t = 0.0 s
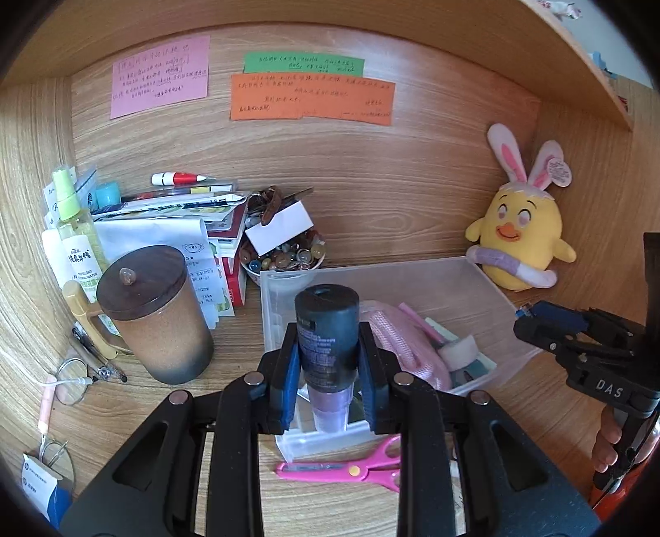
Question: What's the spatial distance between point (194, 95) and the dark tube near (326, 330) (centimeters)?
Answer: About 31.2 cm, straight-line.

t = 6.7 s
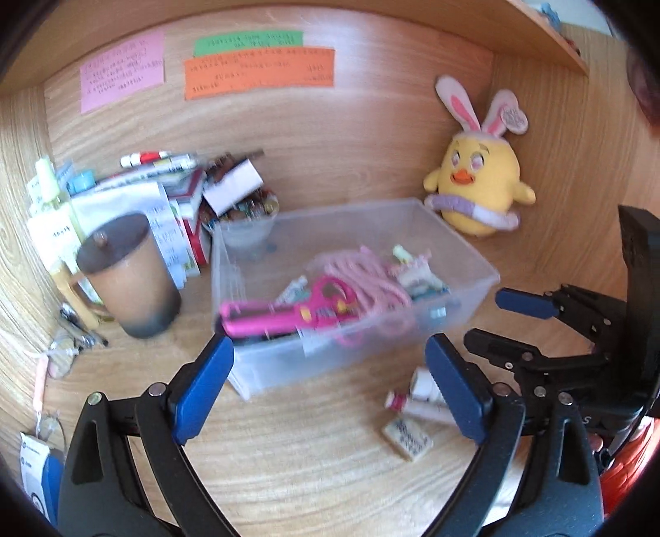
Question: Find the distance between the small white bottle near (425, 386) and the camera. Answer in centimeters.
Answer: I'd say 18.2 cm.

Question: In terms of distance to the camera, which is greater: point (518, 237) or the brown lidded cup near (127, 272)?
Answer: Point (518, 237).

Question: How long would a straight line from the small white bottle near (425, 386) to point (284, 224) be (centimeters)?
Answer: I get 21.7 cm.

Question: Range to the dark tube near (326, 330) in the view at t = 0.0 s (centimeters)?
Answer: I'd estimate 9.3 cm.

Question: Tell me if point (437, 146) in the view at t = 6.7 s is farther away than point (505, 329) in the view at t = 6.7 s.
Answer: yes

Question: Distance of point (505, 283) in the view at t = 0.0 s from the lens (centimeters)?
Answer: Point (505, 283) in the view at t = 0.0 s sits about 34.1 cm away.

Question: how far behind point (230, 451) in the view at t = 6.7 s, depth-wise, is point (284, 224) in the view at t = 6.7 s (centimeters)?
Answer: Something like 12.4 cm.

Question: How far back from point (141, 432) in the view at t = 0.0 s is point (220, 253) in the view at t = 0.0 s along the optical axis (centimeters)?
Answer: About 19.6 cm further away.

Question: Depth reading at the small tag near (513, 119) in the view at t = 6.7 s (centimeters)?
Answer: 29.3 cm.

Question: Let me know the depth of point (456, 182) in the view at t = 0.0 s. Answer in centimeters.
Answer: About 37.3 cm.

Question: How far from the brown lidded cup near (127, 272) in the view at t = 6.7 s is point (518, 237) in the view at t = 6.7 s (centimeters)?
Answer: That's roughly 57.7 cm.

